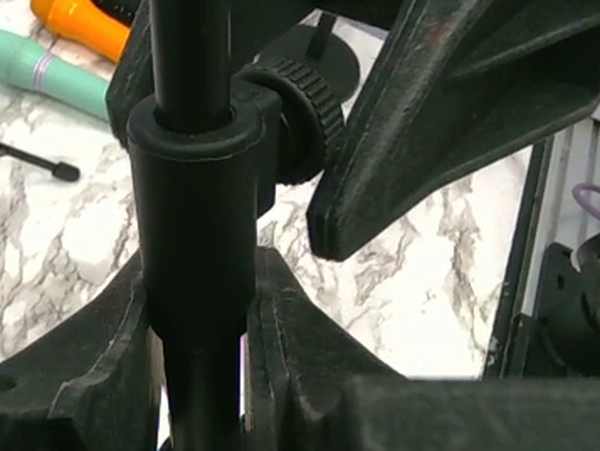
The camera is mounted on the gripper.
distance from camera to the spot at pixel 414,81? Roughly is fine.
The spot at pixel 414,81 is at a depth of 4 in.
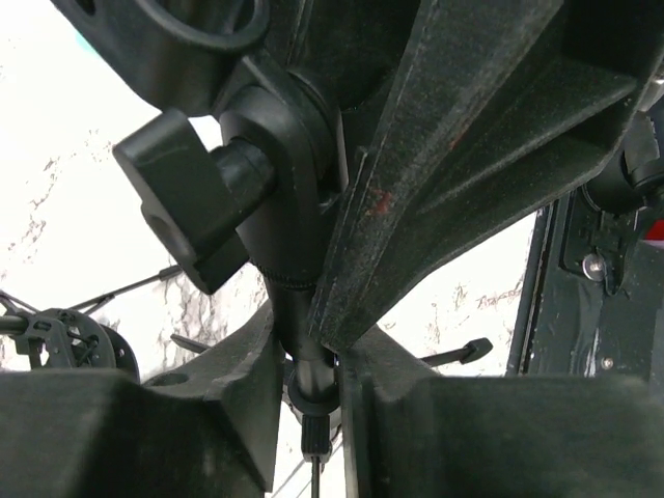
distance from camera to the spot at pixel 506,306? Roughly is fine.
The spot at pixel 506,306 is at a depth of 16 in.
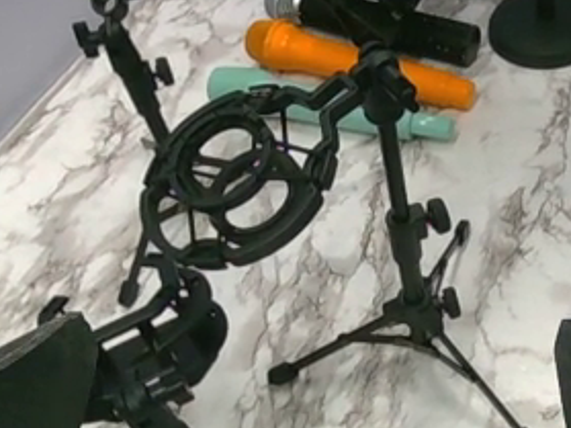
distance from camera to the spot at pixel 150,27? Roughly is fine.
The spot at pixel 150,27 is at a depth of 36 in.
